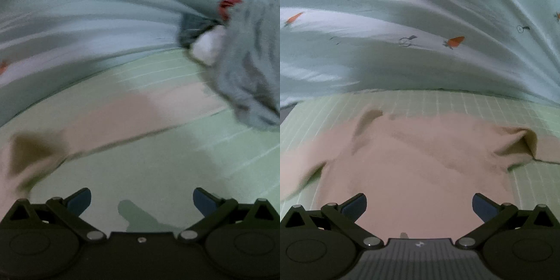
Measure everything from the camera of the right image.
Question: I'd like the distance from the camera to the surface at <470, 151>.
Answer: It's 0.323m away.

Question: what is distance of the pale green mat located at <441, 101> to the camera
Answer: Its depth is about 0.444m.

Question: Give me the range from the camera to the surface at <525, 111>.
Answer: Maybe 0.448m.

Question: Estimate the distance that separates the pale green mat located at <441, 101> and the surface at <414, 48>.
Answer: Estimated: 0.168m.

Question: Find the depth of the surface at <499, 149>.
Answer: 0.322m or so.

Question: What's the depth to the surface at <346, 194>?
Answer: Roughly 0.255m from the viewpoint.

